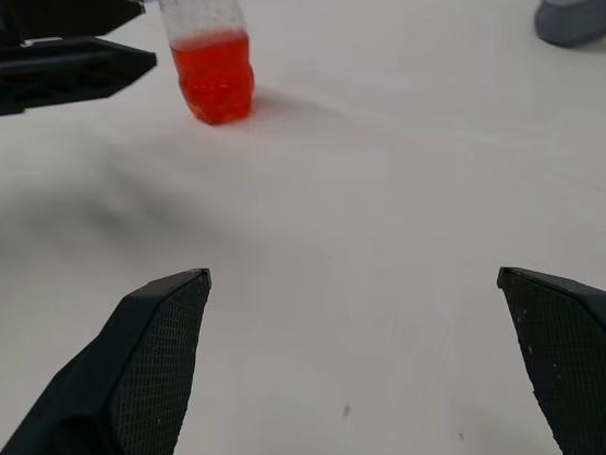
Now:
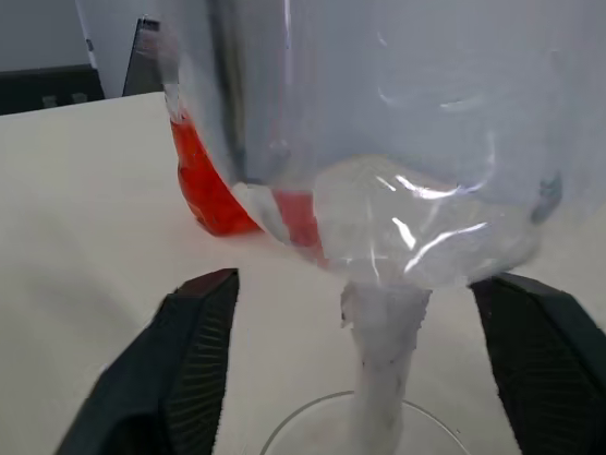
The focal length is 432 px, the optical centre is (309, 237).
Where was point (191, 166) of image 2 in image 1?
[185, 76]
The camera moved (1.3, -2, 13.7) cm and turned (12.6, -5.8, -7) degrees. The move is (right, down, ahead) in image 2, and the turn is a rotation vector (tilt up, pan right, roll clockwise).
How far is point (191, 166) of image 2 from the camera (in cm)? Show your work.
Same point in image 1: (185, 76)
Lens distortion: small
Corrected for the turn = (185, 76) rotated by (-12.6, 5.8, 7) degrees = (250, 170)
Shift in x = 250 - 191 = 59 px
Pixels from centre = 250 - 309 = -59 px
Depth = (focal length × move right - pixels from centre × move ahead) / shift = (432 × 1.3 - (-59) × 13.7) / 59 = (561.6 - (-808.3)) / 59 = 1369.9 / 59 = 23.2 cm
